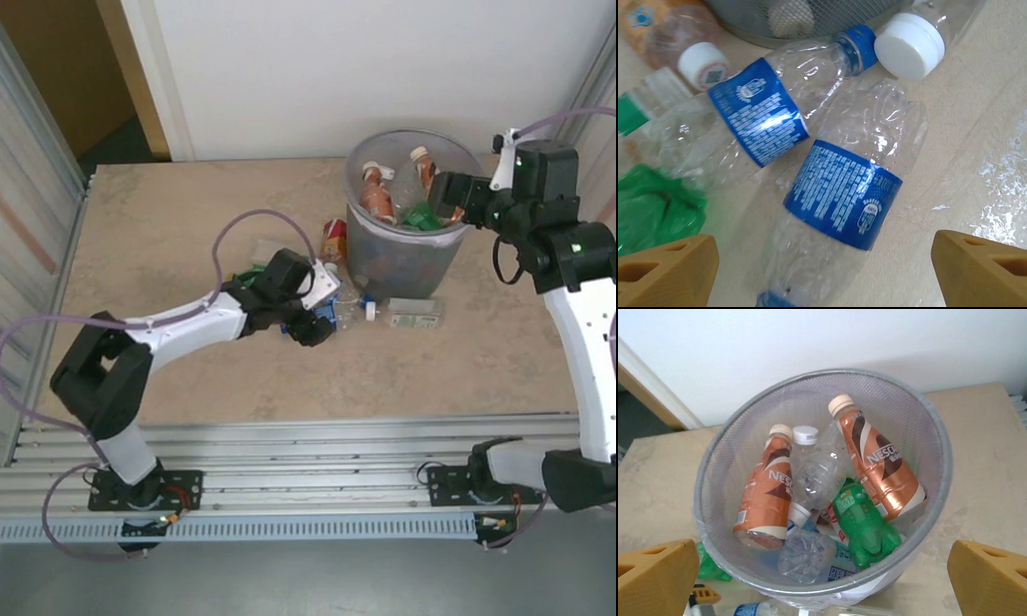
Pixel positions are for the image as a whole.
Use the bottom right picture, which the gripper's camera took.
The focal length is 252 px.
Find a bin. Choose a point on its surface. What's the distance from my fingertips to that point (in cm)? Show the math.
Where the fingertips would meet: pixel (822, 551), depth ≈ 9.4 cm
Bin: pixel (937, 446), depth ≈ 22.6 cm
Ahead = object depth − fingertip depth = 22.6 − 9.4 = 13.2 cm
Right of the fingertips ≈ 10.5 cm
Down from the fingertips ≈ -4.7 cm
Total distance = √(ahead² + right² + down²) = √(13.2² + 10.5² + (-4.7)²) = 17.5 cm
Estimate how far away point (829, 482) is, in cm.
32.3
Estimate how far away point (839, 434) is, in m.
0.34
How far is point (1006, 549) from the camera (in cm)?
40.6
